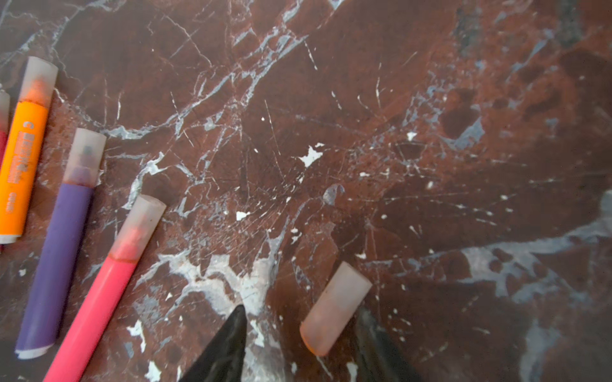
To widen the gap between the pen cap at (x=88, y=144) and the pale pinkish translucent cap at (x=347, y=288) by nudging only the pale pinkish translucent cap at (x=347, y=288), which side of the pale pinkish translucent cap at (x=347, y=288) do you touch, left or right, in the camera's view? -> Left.
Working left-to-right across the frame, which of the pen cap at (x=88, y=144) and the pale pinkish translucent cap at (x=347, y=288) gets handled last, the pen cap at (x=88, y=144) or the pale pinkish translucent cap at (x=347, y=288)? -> The pale pinkish translucent cap.
